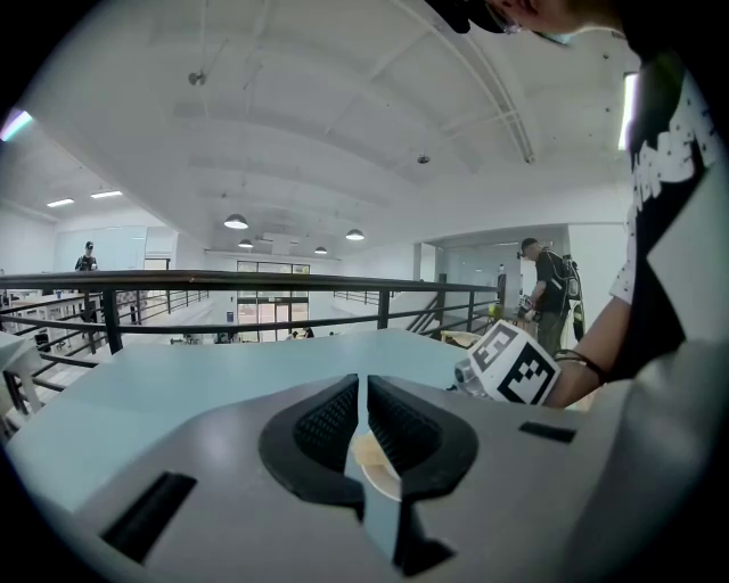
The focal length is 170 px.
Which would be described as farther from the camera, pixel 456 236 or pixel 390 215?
pixel 390 215

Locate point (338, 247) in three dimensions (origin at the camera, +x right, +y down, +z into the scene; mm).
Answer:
(-1067, -1819, 7374)

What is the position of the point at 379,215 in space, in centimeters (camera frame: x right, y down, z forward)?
(57.3, -254.2, 567.3)

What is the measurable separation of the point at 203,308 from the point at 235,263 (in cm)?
200.6

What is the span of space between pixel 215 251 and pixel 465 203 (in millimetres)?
7977

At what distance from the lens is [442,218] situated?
3.862 metres

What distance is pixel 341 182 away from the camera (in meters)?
4.208

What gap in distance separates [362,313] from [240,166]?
5.702 m

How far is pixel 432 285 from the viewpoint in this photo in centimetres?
137.8

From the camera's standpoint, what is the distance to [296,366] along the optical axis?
45.6 cm

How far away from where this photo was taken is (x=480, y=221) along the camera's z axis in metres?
3.129

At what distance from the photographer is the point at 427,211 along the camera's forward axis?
4.179 m

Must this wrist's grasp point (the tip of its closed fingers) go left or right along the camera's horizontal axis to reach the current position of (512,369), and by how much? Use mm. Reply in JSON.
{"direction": "right", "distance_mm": 124}

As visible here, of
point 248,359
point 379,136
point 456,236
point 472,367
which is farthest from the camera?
point 456,236

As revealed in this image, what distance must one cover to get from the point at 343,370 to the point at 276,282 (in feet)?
1.565

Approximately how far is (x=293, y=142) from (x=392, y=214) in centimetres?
348.3

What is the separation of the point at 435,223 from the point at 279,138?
396.6cm

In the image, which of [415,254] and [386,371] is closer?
[386,371]

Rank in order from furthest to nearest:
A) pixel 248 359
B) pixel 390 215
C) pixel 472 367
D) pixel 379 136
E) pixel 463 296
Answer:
pixel 390 215, pixel 463 296, pixel 379 136, pixel 248 359, pixel 472 367

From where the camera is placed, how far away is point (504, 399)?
0.108 meters

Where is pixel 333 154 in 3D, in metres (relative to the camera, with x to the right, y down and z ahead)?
(-0.639, -2.873, 3.090)

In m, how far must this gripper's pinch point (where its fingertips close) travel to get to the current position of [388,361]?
0.460

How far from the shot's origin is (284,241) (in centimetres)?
596.8

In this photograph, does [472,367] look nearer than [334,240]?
Yes

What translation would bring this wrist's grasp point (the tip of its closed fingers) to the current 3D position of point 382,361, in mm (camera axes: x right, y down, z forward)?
(53, 181, 419)

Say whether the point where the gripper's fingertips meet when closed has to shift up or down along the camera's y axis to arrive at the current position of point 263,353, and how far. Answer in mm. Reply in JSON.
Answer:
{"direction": "down", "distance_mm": 160}

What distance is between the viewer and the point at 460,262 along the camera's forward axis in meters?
4.926
